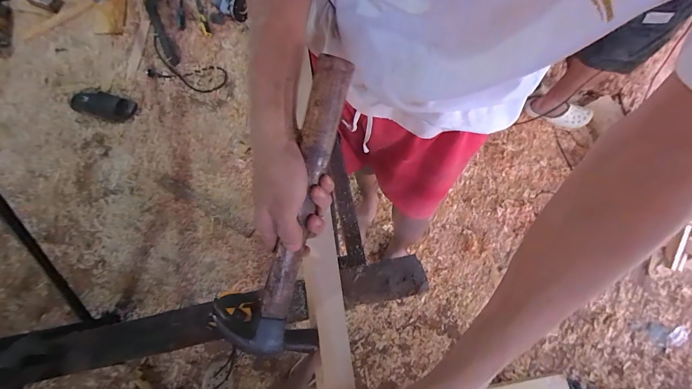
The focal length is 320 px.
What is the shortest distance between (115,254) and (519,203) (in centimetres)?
166.1

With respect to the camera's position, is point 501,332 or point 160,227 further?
point 160,227

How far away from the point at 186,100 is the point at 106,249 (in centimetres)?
73.2

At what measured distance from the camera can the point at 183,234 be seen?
130.0 cm

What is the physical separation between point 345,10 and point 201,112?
1.345 meters

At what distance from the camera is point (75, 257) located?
1.265 m

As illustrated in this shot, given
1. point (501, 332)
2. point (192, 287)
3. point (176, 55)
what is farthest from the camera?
point (176, 55)

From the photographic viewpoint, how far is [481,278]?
128.5 cm

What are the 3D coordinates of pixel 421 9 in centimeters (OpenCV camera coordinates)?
(6.7, -16.5, 28.4)

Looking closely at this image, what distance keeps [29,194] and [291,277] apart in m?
1.653

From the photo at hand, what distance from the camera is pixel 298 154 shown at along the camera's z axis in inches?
12.10

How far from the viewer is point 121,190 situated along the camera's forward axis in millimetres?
1353

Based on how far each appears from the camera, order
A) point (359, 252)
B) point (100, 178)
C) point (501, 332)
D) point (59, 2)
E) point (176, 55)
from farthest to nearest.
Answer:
point (59, 2)
point (176, 55)
point (100, 178)
point (359, 252)
point (501, 332)

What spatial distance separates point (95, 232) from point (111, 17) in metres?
1.177

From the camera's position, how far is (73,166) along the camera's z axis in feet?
4.548

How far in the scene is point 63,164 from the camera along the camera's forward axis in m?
1.381

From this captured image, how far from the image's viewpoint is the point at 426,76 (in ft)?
1.126

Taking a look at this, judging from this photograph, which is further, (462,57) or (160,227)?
(160,227)

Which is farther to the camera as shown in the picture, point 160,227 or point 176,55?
point 176,55

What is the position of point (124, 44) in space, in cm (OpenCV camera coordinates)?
(-113.6, -77.1, 163.7)

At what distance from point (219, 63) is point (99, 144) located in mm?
654

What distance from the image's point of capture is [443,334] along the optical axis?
4.036 feet

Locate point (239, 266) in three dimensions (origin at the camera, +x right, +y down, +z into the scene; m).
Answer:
(-0.428, 0.289, 1.281)
